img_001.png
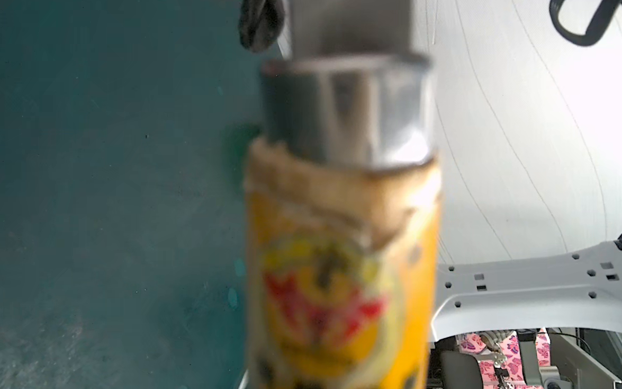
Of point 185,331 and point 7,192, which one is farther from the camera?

point 185,331

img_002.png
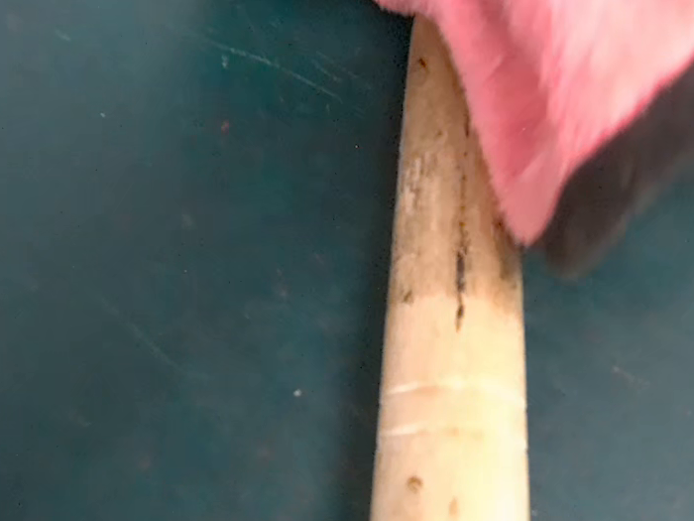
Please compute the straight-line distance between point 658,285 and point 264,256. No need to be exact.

76 mm

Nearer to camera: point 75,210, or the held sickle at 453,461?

the held sickle at 453,461

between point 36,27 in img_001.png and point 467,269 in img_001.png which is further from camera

point 467,269 in img_001.png

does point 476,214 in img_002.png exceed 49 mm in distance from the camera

yep

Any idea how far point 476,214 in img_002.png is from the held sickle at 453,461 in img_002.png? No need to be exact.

39 mm

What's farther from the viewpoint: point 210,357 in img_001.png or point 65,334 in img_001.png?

point 210,357 in img_001.png

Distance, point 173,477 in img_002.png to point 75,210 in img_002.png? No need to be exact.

48 mm

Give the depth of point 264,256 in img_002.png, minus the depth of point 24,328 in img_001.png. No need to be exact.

-57 mm

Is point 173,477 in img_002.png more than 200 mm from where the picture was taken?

nope

